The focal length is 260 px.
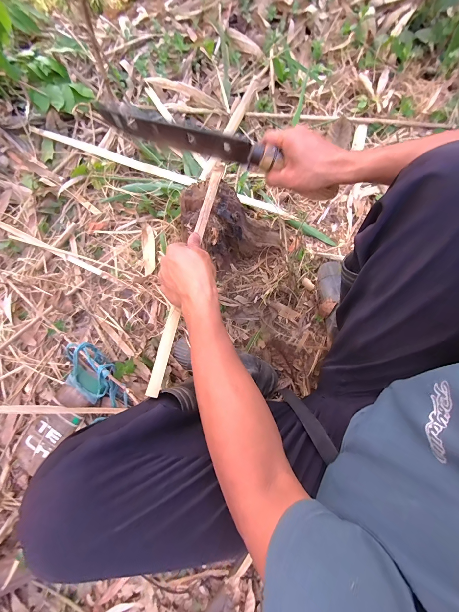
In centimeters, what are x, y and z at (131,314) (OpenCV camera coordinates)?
(-25.5, 2.1, 67.7)

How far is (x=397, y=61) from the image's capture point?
0.859 m

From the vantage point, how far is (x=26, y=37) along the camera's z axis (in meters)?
0.966

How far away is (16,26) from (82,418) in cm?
140.0

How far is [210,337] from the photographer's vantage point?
0.311m

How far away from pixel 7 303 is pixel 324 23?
54.85 inches

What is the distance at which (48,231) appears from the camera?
76.9 cm

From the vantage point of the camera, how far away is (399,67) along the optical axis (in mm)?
850

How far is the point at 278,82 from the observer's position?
878 millimetres

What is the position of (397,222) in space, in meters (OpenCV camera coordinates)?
(0.178, -0.089, 0.276)

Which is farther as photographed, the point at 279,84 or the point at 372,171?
the point at 279,84

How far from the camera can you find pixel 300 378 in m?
0.633

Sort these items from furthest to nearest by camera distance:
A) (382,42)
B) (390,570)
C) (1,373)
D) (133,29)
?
(133,29), (382,42), (1,373), (390,570)

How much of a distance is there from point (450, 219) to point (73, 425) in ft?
2.476

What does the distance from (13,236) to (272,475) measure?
884 millimetres

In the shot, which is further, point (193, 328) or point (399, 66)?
point (399, 66)

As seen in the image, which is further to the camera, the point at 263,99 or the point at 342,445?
the point at 263,99

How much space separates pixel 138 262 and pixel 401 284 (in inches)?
24.34

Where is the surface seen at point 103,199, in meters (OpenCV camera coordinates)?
(-0.381, -0.324, 0.790)

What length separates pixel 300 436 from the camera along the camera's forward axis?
38.6 centimetres

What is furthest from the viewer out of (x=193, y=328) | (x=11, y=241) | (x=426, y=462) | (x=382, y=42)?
(x=382, y=42)

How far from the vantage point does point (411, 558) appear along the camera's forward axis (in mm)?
157

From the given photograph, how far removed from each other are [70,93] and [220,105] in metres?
0.469
